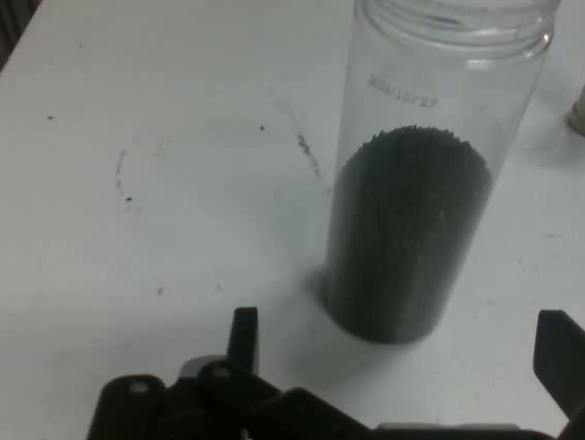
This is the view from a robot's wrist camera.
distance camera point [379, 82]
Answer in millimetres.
202
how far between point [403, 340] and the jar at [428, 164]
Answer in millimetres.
117
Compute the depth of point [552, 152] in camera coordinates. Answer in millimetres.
404
